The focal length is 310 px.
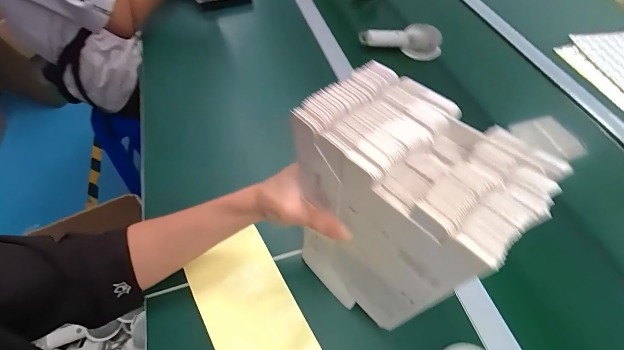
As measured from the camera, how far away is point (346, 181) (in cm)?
20.9

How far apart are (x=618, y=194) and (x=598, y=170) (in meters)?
0.10

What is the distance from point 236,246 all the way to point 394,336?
0.24 meters

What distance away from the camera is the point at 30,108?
5.506 feet

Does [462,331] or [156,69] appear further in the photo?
[156,69]

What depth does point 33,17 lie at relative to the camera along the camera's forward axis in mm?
714

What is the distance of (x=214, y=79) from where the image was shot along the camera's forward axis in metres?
1.02

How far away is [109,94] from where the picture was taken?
2.808 ft

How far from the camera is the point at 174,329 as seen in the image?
1.271 feet

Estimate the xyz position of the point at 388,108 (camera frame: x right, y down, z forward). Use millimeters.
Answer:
(50, -43, 198)

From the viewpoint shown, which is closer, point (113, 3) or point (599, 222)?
point (113, 3)

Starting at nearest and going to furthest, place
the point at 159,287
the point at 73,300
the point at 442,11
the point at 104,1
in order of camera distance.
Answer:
the point at 73,300 → the point at 159,287 → the point at 104,1 → the point at 442,11

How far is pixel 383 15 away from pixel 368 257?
925 millimetres

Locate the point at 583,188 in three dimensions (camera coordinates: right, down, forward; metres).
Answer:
(0.811, 0.040, 0.916)

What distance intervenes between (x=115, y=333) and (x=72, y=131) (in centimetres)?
117.9

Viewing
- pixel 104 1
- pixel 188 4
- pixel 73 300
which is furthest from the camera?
pixel 188 4

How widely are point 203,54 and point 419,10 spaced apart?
67.9cm

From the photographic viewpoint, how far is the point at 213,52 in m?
0.91

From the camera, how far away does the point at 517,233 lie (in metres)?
0.15

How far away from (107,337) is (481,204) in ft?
3.29

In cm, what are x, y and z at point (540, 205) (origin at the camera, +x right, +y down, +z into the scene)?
(12.3, 1.6, 16.6)

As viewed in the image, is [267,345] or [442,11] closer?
[267,345]

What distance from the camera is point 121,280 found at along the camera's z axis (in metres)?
0.36
